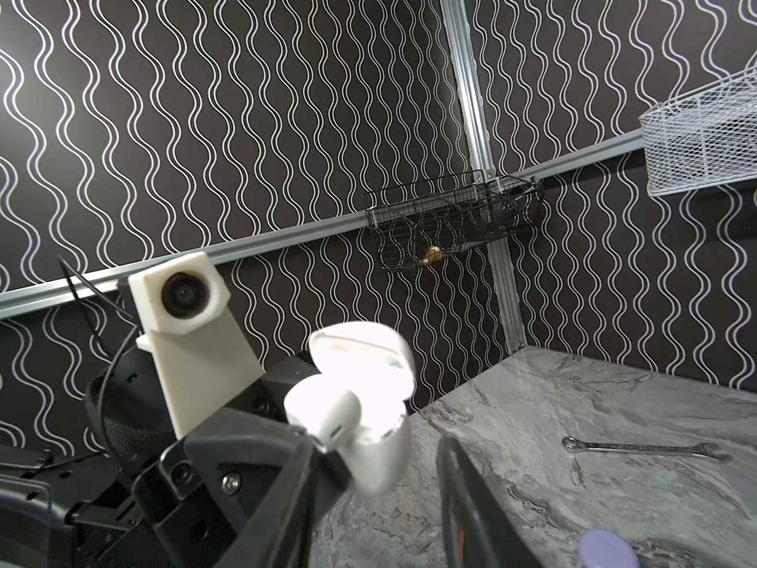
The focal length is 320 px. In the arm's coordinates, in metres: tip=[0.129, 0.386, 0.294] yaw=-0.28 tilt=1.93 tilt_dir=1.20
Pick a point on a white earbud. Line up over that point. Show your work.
White earbud: pixel (334, 422)
Where the gripper would land: (375, 457)
Offset right in the image: about -0.010 m
Offset up in the image: about 0.002 m
Image right, in the arm's axes = (cos(yaw), sin(yaw)) = (cos(-0.28), sin(-0.28)) = (0.961, -0.276)
Image up, in the arm's axes = (-sin(yaw), cos(yaw)) = (0.276, 0.961)
Move = offset right * image right + offset up * image up = -0.010 * (0.961, -0.276) + 0.002 * (0.276, 0.961) = (-0.009, 0.005) m
Target = tip + move = (0.129, 0.386) + (-0.009, 0.005) = (0.120, 0.391) m
Distance to move = sqrt((-0.009)^2 + 0.005^2) = 0.010 m
Lined up before moving (within 0.02 m)? 0.010 < 0.02, so yes
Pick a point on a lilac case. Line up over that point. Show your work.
Lilac case: pixel (607, 548)
Where the gripper would land: (375, 457)
Offset right in the image: about 0.169 m
Offset up in the image: about 0.190 m (measured parallel to the ground, though from here the point appears below the landing spot)
Image right, in the arm's axes = (cos(yaw), sin(yaw)) = (cos(-0.28), sin(-0.28)) = (0.961, -0.276)
Image up, in the arm's axes = (-sin(yaw), cos(yaw)) = (0.276, 0.961)
Move = offset right * image right + offset up * image up = 0.169 * (0.961, -0.276) + 0.190 * (0.276, 0.961) = (0.215, 0.136) m
Target = tip + move = (0.129, 0.386) + (0.215, 0.136) = (0.344, 0.522) m
Distance to move = sqrt(0.215^2 + 0.136^2) = 0.254 m
Lined up before moving (within 0.02 m)? 0.254 >= 0.02, so no
